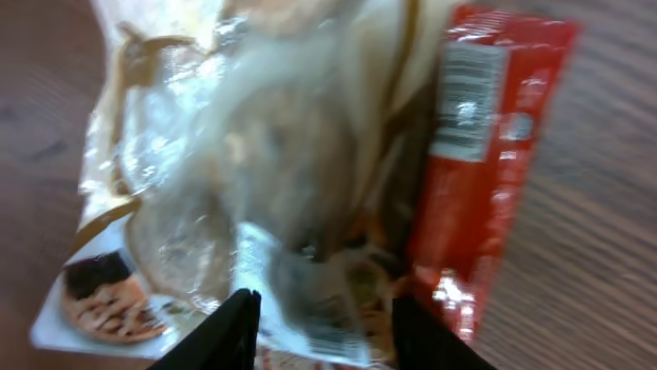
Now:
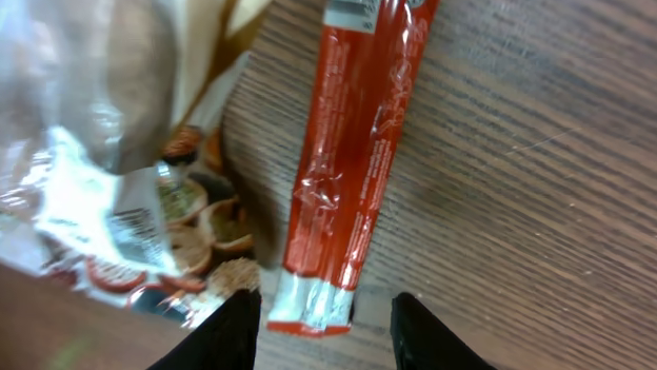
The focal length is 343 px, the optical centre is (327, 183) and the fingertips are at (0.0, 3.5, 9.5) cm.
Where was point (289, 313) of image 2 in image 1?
out of view
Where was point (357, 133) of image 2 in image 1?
[462, 247]
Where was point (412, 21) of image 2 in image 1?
[519, 154]
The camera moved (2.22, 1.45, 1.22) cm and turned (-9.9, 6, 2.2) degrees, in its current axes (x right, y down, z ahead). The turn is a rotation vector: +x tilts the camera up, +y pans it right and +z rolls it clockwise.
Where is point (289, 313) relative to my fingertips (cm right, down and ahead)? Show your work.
Match in image 1: out of view, so can't triangulate
Depth by eye ≈ 12.8 cm
Right of the camera = (x - centre x) × depth / focal length = (289 - 327) × 12.8 / 343 = -1.4 cm
Down from the camera = (y - centre y) × depth / focal length = (313 - 183) × 12.8 / 343 = 4.9 cm
From the fingertips = (right, down, depth) - fingertips = (-1.4, 4.9, 12.8) - (0.0, 3.5, 9.5) = (-1.4, 1.4, 3.3) cm
Between the fingers? no
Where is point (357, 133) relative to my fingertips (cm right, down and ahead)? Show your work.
Match in image 1: (462, 247)
Lens distortion: small
Without the rotation = (462, 247) rotated by (9.9, -6, -2.2) degrees = (421, 182)
Parallax in x = 421 - 357 = 64 px
Pixels from centre = 421 - 327 = 94 px
Depth = (focal length × move right - pixels from centre × move ahead) / parallax = (343 × 2.22 - 94 × 1.22) / 64 = (761.46 - 114.68) / 64 = 646.78 / 64 = 10.1 cm
Right of the camera = (x - centre x) × depth / focal length = (357 - 327) × 10.1 / 343 = 0.9 cm
Down from the camera = (y - centre y) × depth / focal length = (133 - 183) × 10.1 / 343 = -1.5 cm
From the fingertips = (right, down, depth) - fingertips = (0.9, -1.5, 10.1) - (0.0, 3.5, 9.5) = (0.9, -5.0, 0.6) cm
Between the fingers? no
